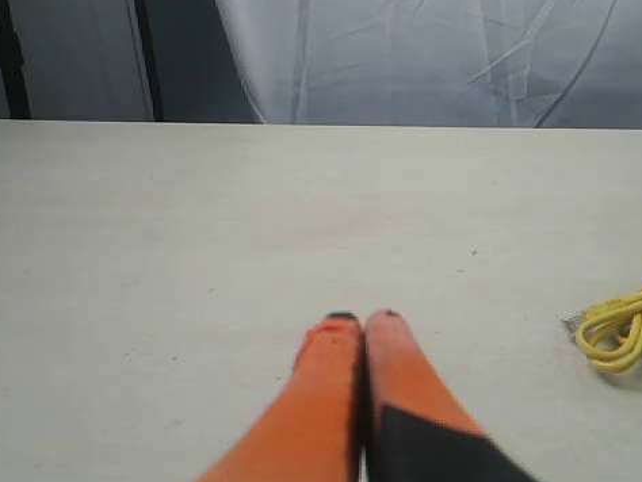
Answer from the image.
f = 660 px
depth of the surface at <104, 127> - 27 in
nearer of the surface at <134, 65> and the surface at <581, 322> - The surface at <581, 322>
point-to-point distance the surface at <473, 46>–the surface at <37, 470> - 22 in
